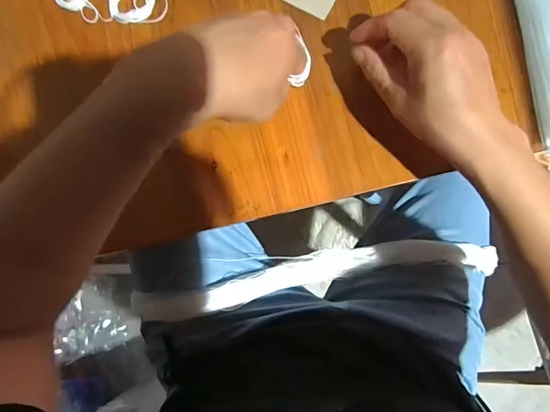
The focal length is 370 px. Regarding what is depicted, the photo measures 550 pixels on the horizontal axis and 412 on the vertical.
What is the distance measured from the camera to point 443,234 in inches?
19.81

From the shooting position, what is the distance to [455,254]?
476 millimetres

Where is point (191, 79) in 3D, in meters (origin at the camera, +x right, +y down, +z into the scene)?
(-0.048, -0.071, 0.213)

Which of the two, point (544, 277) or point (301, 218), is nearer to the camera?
point (544, 277)

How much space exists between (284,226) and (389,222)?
487mm

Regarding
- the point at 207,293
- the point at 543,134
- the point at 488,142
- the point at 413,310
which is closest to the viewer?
the point at 488,142

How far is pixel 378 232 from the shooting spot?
563 mm

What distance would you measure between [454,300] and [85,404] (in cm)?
105.6

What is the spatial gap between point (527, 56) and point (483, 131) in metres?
0.12

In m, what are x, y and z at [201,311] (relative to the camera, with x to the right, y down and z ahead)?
(-0.084, 0.120, 0.417)

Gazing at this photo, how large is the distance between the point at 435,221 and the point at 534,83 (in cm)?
22.9

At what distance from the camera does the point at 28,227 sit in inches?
7.94

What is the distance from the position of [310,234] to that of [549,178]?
793 mm

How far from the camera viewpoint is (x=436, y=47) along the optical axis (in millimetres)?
254

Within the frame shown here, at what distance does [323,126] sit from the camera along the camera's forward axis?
1.130ft

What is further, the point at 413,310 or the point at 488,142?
the point at 413,310

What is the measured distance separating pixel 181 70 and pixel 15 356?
0.670 feet

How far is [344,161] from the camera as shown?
34.1cm

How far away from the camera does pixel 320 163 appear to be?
0.34 m

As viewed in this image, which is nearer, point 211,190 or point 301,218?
point 211,190

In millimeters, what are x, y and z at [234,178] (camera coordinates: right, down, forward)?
(-37, -25, 346)

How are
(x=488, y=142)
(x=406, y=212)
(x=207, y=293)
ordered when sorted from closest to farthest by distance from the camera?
(x=488, y=142) → (x=207, y=293) → (x=406, y=212)

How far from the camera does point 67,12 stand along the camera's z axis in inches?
14.07
